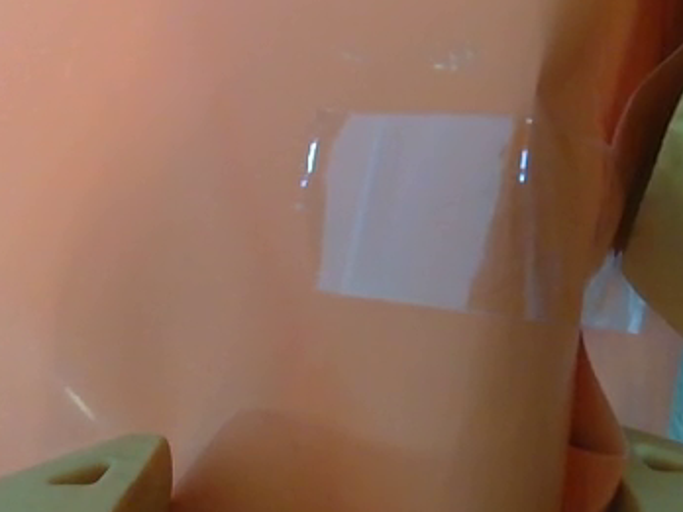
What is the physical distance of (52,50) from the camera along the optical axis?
119 mm

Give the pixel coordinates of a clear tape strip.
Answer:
(420, 208)

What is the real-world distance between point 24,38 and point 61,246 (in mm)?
37

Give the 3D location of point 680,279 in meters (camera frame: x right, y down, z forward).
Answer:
(0.037, 0.003, 0.083)

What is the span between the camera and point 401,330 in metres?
0.078

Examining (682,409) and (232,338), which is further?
(682,409)

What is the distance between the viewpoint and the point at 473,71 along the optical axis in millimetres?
78

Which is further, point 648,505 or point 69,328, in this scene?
point 69,328

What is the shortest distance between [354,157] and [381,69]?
1.0 cm

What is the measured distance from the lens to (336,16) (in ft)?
0.292

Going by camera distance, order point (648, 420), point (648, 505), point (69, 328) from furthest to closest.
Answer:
point (648, 420), point (69, 328), point (648, 505)

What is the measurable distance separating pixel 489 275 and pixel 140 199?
0.173ft

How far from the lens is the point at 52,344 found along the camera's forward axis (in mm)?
112

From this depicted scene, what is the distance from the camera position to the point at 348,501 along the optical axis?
80 millimetres

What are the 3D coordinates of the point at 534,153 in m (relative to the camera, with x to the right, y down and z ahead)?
(0.019, -0.010, 0.074)

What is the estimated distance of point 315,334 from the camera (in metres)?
0.084

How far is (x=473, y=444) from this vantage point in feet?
0.239
